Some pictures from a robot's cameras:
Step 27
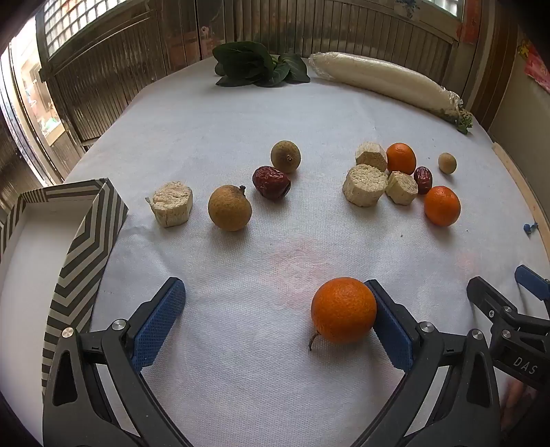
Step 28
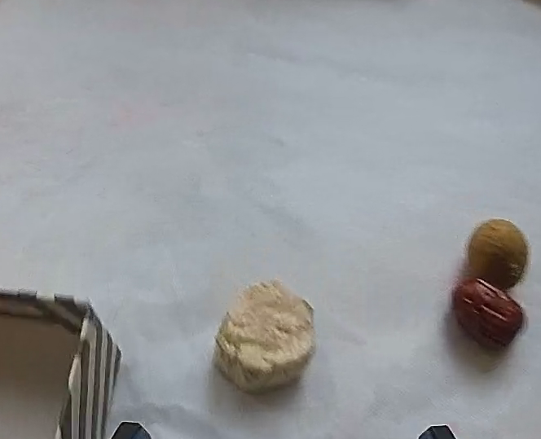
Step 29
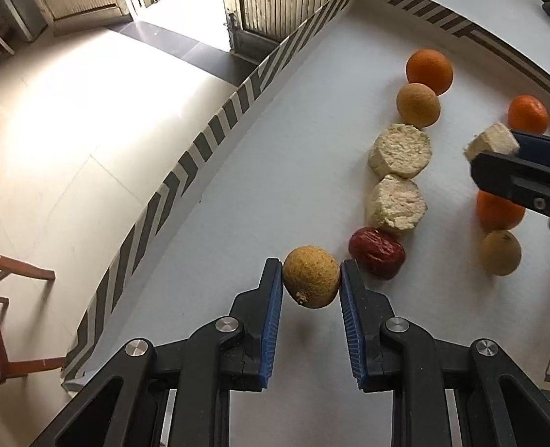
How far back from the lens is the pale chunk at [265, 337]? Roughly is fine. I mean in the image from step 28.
approx. 140 millimetres

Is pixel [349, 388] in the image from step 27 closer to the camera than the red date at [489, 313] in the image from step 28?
yes

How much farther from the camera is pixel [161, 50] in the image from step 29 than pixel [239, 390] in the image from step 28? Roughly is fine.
1071 millimetres

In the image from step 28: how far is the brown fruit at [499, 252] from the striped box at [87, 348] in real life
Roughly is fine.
approx. 131 millimetres

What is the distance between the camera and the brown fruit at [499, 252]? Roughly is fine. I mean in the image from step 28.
approx. 157 millimetres

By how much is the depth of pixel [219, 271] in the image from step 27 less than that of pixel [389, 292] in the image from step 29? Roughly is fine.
21 millimetres

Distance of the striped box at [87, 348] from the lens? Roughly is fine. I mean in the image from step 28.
approx. 118 millimetres

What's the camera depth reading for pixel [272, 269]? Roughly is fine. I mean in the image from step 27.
approx. 118 millimetres

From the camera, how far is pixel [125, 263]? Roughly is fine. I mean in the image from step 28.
approx. 170 millimetres

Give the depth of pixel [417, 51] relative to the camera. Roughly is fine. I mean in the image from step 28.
approx. 250 millimetres

